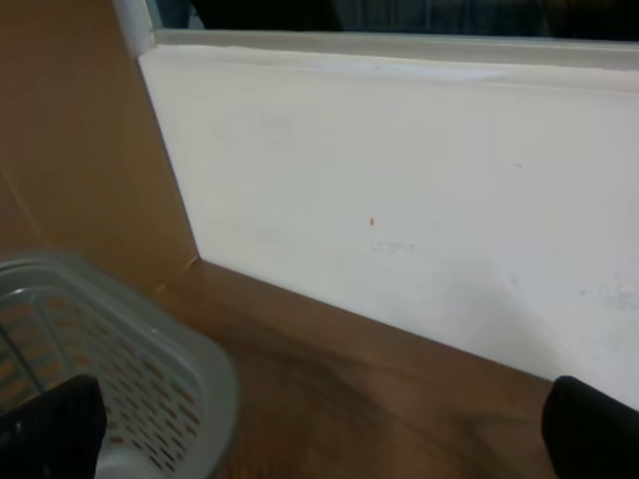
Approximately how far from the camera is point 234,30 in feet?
1.904

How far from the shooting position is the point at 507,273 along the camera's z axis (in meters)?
0.515

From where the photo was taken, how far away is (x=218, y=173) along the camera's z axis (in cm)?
68.0

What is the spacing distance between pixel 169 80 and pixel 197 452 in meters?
0.530

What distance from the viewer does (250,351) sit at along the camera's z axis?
0.647 metres

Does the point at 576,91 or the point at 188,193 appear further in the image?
the point at 188,193

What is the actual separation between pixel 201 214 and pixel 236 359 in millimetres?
252

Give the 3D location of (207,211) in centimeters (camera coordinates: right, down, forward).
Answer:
(-18.0, -4.5, 74.4)

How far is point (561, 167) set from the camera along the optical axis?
16.62 inches

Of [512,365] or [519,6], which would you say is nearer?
[519,6]

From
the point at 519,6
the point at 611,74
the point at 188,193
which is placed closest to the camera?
the point at 611,74

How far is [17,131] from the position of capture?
1.724 ft

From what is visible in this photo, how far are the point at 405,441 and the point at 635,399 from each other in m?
0.263

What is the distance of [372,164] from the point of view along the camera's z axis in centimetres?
52.9

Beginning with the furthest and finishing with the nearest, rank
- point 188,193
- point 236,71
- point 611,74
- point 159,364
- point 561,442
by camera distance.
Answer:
point 188,193
point 236,71
point 611,74
point 159,364
point 561,442

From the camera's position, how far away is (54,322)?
40.8 centimetres

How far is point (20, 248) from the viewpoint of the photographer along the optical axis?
0.562 metres

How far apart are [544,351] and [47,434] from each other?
1.880 ft

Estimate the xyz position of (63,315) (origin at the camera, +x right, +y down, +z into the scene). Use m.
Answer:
(-0.223, 0.066, 0.401)

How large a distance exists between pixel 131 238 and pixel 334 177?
33.6 centimetres

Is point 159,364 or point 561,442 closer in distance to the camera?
point 561,442

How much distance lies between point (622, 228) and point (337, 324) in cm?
38.1

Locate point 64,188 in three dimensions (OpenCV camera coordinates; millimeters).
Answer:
(-327, -65, 590)
